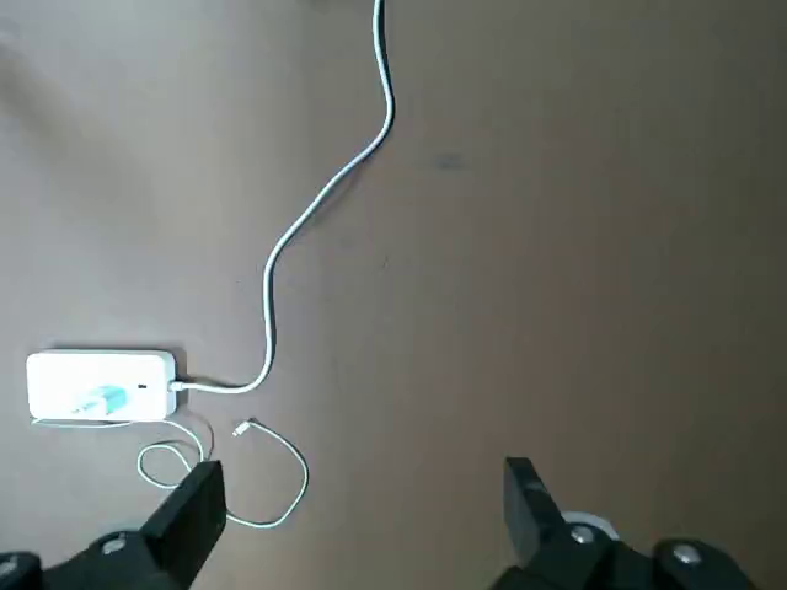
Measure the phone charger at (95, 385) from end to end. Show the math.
Actual span ≈ 18.6 cm
Edges: (28, 385), (169, 385)
Span in the image = 169 − 28 = 141 px
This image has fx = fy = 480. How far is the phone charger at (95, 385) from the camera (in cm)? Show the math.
Depth = focal length × actual span ÷ span in the image = 480 × 18.6 ÷ 141 = 63.3 cm
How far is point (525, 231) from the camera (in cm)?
60.6
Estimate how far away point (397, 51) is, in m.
0.588
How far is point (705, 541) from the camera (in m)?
0.639
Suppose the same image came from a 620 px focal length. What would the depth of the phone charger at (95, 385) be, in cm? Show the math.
Depth = focal length × actual span ÷ span in the image = 620 × 18.6 ÷ 141 = 81.8 cm
